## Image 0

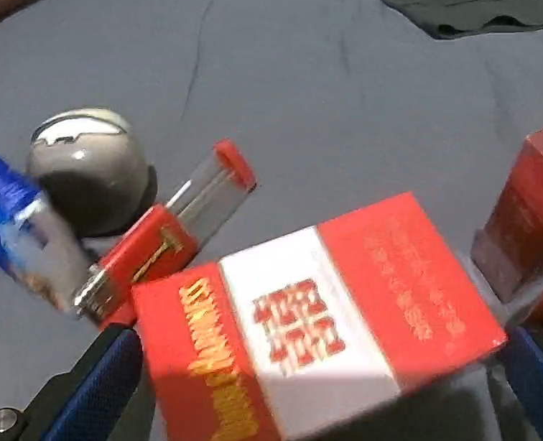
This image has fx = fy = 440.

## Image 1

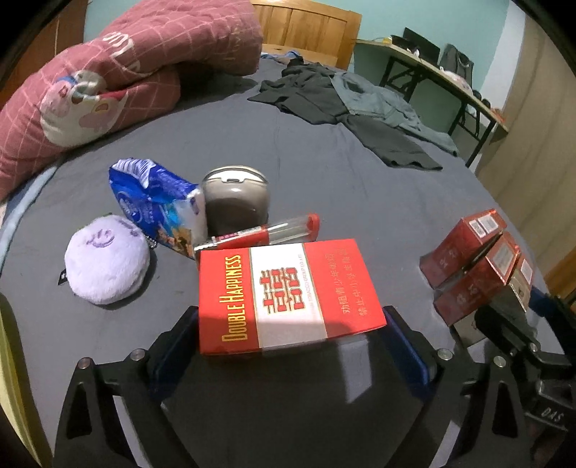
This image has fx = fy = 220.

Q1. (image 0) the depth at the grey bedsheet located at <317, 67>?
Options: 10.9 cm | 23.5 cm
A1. 23.5 cm

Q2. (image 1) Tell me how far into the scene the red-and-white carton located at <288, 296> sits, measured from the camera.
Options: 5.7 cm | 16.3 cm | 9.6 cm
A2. 9.6 cm

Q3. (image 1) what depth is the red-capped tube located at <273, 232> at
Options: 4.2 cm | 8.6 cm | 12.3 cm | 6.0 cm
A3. 12.3 cm

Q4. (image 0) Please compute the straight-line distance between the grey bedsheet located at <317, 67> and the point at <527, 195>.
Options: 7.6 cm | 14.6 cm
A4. 14.6 cm

